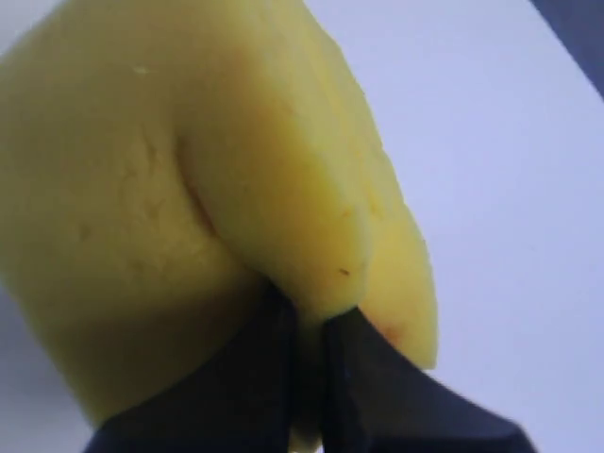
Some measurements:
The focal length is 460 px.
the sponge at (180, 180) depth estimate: 10.8 centimetres
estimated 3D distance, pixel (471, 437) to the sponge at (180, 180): 7.9 centimetres
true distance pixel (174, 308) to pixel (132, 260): 1.5 centimetres
